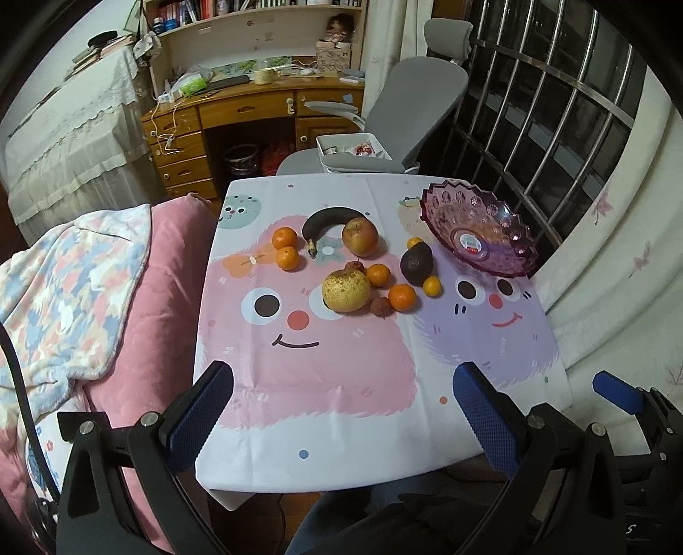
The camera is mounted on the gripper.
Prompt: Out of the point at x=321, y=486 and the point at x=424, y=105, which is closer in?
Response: point at x=321, y=486

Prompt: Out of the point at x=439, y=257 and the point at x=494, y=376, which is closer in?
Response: point at x=494, y=376

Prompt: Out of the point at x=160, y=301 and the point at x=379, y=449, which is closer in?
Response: point at x=379, y=449

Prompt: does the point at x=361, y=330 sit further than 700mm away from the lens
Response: No.

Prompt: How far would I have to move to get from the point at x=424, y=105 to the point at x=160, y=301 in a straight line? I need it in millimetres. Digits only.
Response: 923

